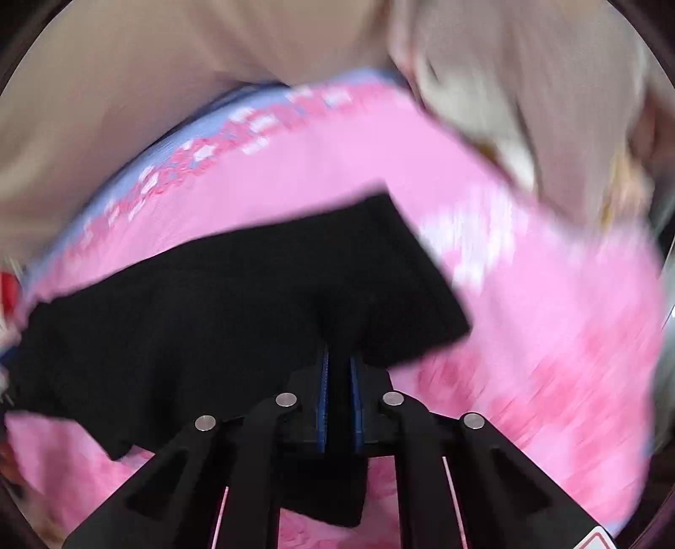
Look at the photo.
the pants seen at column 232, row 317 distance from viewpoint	5.3 inches
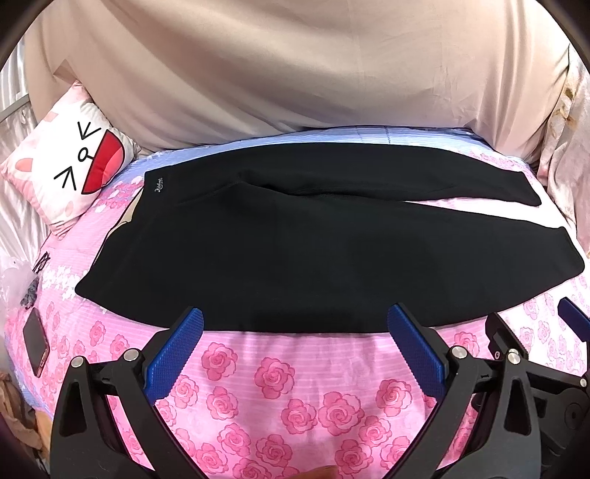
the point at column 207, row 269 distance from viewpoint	9.9 inches
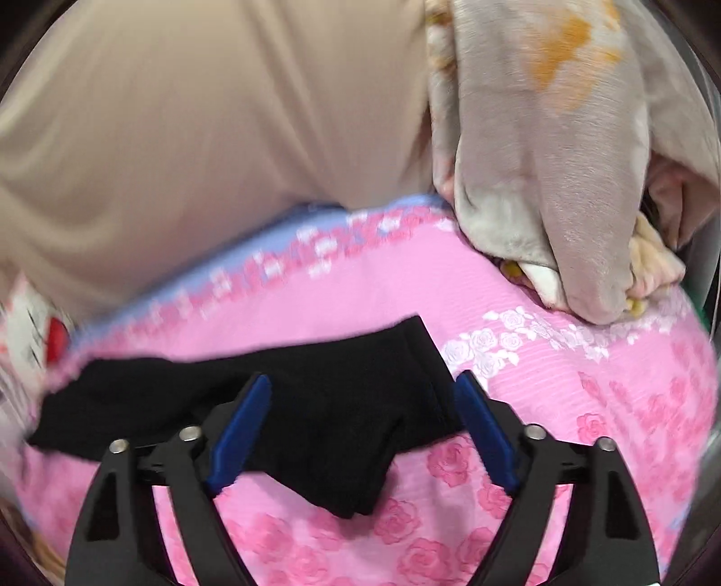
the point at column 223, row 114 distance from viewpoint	12.6 inches
